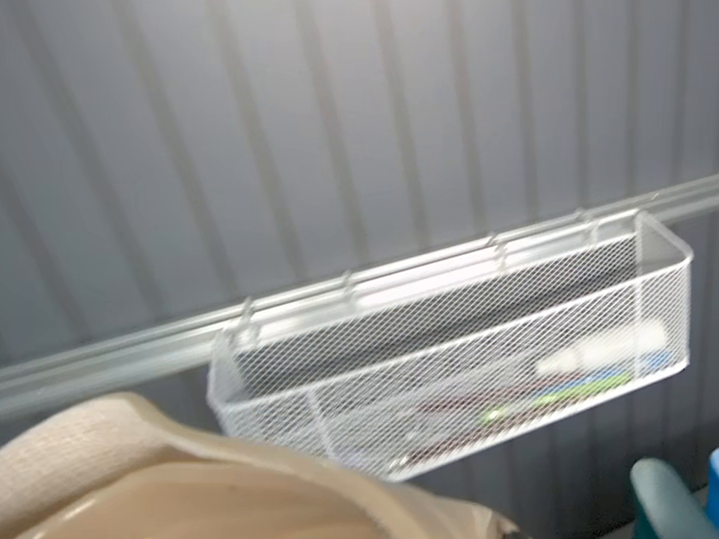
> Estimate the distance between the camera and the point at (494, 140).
43.6 cm.
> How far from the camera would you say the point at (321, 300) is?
45.4 cm.
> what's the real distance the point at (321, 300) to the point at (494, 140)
20.2 cm.
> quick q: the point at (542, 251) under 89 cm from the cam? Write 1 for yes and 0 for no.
1
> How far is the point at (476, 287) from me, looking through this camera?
46.7 cm.
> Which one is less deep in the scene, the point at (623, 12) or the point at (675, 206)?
The point at (623, 12).
